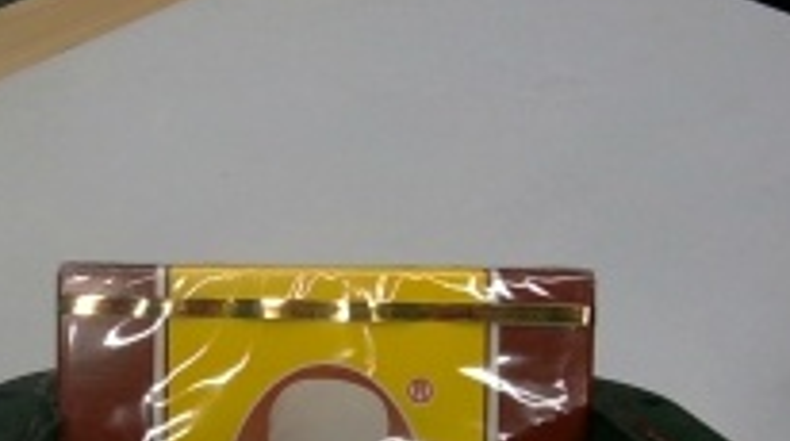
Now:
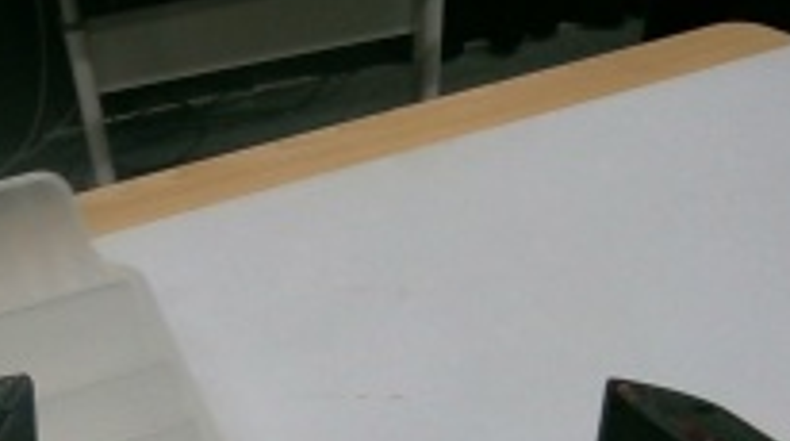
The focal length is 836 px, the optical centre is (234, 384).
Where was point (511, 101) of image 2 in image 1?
[60, 18]
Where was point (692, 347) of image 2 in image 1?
hidden
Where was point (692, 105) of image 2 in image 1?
[267, 10]
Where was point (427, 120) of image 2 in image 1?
out of view
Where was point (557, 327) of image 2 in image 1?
hidden
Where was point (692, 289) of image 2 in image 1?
hidden
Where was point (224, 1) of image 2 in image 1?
out of view
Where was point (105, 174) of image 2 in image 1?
out of view
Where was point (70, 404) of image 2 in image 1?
out of view
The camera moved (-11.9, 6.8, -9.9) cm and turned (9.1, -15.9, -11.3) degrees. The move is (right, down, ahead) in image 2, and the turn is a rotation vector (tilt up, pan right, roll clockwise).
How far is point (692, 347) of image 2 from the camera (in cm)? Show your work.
Match in image 1: hidden, so can't triangulate
Estimated depth ≈ 33.5 cm
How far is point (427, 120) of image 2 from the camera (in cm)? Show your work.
Match in image 1: out of view, so can't triangulate
Estimated depth ≈ 53.8 cm
